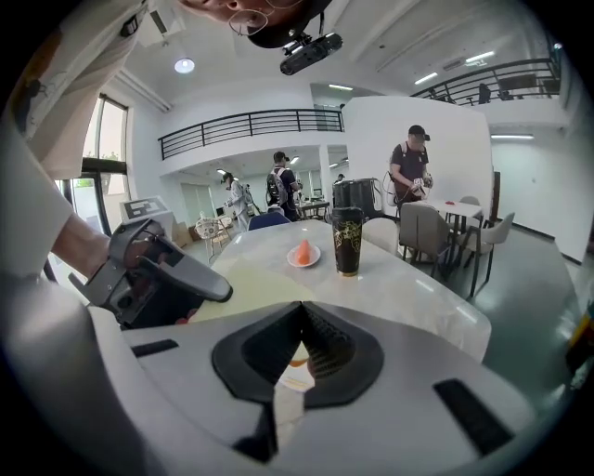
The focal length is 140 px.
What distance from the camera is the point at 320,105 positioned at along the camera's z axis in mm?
3799

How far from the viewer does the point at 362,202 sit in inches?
126.03

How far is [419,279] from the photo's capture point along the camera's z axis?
1.030 ft

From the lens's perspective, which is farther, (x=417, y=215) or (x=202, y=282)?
(x=417, y=215)

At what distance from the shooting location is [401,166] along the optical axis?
1422mm

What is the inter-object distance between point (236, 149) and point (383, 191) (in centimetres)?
429.0

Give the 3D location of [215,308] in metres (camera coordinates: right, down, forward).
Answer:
(-0.089, 0.075, 0.123)

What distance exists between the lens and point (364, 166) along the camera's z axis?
3509 mm

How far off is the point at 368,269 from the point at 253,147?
4570 mm

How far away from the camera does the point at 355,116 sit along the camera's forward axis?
313.5 cm

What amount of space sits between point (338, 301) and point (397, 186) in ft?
6.279

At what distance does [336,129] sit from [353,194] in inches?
104.25

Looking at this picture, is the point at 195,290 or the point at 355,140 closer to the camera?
the point at 195,290

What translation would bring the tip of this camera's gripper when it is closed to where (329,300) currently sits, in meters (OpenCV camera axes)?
(0.073, 0.102, 0.209)

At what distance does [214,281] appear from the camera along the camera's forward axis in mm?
131

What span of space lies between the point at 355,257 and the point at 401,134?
3321 millimetres

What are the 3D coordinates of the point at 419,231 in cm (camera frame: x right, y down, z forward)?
(95.3, -4.0, 93.5)

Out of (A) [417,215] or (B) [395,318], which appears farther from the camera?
(A) [417,215]

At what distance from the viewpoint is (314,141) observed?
395.3 centimetres

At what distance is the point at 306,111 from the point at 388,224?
16.458ft

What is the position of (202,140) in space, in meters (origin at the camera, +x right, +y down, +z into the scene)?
(-3.014, -2.902, 3.272)

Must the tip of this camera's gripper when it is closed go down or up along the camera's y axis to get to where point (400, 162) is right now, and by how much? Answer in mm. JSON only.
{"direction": "up", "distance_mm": 969}

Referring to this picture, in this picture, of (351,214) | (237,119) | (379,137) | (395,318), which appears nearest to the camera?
(395,318)

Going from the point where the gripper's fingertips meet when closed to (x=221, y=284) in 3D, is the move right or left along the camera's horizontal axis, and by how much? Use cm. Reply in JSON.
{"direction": "left", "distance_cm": 7.9}

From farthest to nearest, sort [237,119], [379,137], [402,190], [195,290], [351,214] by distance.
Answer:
[237,119], [379,137], [402,190], [351,214], [195,290]

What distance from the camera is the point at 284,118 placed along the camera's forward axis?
3664 mm

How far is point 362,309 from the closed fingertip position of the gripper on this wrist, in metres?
0.244
